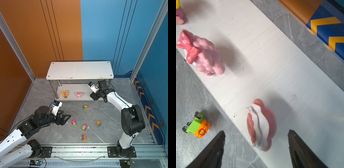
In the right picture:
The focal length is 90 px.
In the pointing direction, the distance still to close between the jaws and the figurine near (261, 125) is 1.2 centimetres.
